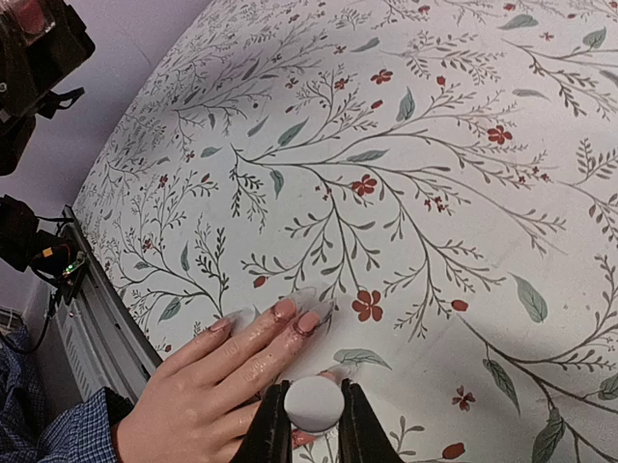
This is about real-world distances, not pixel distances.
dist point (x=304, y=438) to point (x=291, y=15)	42.8 cm
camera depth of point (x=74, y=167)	57.5 cm
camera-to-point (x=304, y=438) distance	6.4 cm
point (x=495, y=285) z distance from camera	13.8 cm
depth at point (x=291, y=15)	35.3 cm
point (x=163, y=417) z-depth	16.9 cm
